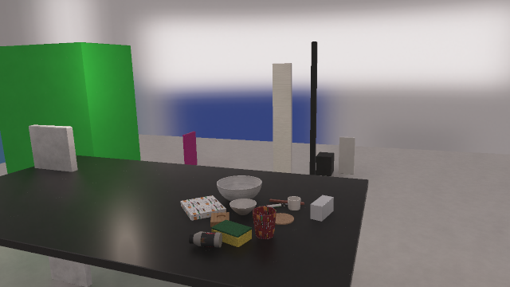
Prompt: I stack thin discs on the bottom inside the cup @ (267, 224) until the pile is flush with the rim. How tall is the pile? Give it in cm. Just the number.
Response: 8

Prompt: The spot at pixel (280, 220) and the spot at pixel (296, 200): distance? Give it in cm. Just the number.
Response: 12

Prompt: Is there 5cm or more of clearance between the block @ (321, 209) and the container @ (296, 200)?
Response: Yes

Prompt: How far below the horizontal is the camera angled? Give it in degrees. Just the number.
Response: 12

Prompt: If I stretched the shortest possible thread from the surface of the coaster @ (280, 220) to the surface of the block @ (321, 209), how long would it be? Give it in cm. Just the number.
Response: 6

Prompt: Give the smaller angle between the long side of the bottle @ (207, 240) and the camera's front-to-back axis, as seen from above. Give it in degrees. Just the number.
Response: 81

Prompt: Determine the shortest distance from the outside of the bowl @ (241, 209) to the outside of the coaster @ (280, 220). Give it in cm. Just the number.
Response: 6

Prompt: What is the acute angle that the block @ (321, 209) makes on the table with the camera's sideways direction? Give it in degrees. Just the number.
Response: 57

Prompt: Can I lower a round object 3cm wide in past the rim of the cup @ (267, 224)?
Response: Yes

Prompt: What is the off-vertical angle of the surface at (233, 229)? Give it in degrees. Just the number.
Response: 89

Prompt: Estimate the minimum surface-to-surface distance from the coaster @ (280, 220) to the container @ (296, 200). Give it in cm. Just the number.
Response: 4

